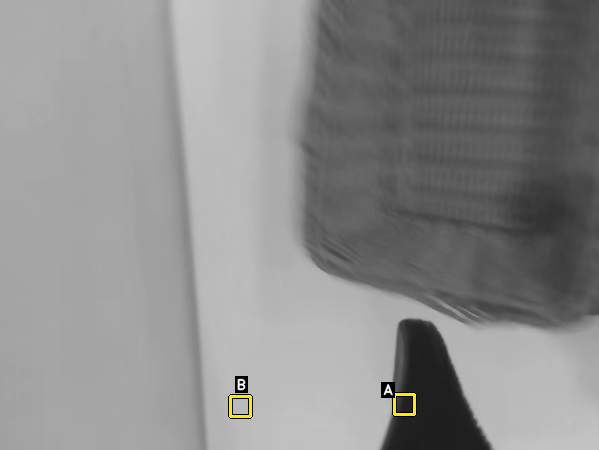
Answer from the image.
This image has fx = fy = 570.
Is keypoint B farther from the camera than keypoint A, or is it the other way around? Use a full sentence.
Of keypoint B and keypoint A, the one sitting further away is keypoint B.
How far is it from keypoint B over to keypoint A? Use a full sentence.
A straight line from keypoint B to keypoint A would be 50.0 centimetres long.
